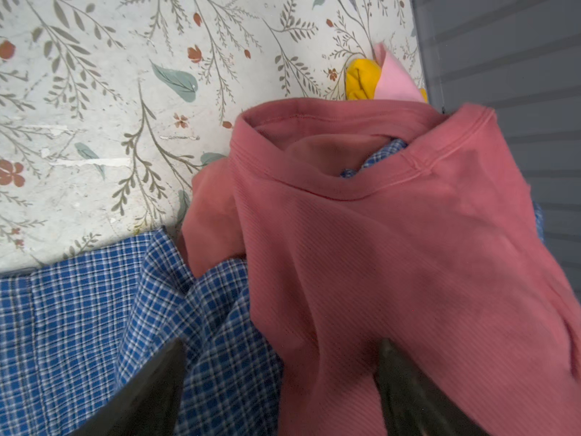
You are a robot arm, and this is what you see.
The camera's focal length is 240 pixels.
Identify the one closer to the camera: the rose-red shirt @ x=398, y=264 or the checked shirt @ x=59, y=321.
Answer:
The rose-red shirt.
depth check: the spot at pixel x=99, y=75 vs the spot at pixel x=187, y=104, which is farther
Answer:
The spot at pixel x=187, y=104.
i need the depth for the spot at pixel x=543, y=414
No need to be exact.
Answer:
About 8 centimetres.
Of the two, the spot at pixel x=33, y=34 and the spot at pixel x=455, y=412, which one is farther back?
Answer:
The spot at pixel x=33, y=34.
